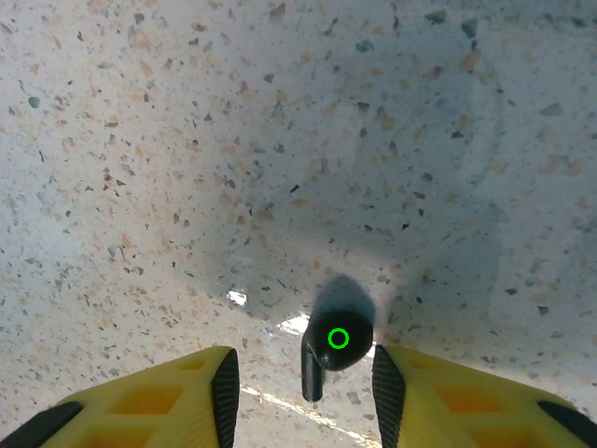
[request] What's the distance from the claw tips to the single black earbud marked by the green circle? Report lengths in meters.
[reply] Roughly 0.011 meters.
